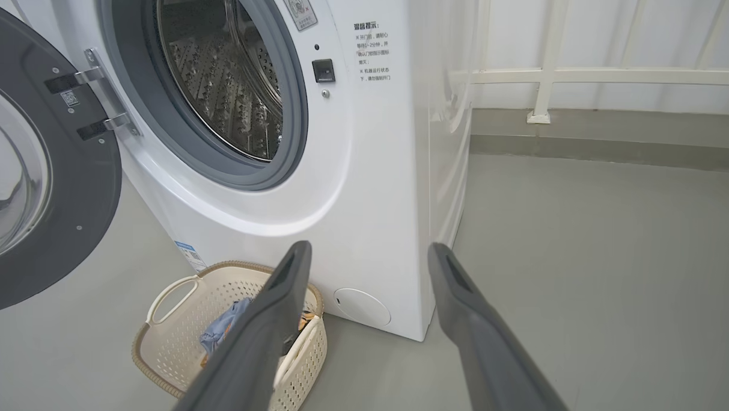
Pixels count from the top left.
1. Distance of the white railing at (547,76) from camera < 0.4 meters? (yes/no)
No.
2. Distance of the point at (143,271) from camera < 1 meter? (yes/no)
Yes.
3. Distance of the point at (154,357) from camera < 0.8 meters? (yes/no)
Yes.
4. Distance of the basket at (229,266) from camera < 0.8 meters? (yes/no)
Yes.
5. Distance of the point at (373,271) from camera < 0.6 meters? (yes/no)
Yes.
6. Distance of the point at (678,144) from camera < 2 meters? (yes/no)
Yes.
